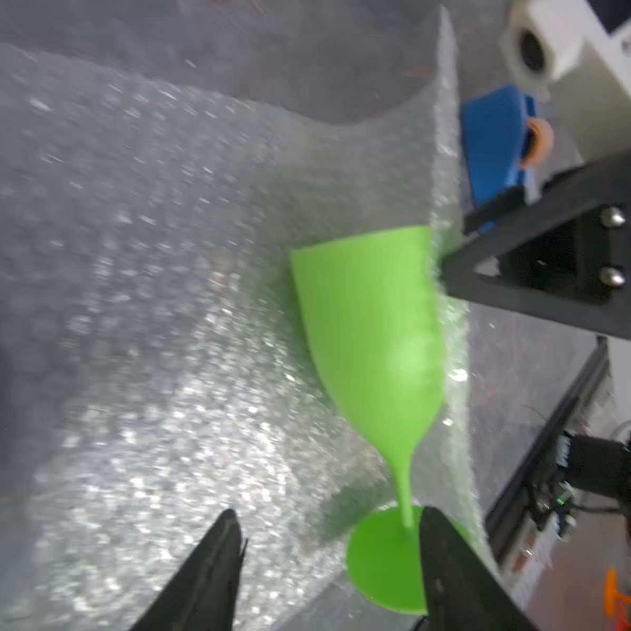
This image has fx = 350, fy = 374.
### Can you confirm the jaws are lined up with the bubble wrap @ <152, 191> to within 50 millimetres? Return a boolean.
false

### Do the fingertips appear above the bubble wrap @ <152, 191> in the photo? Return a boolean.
false

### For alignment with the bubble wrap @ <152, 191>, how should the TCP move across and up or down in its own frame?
left: 76 millimetres / up: 65 millimetres

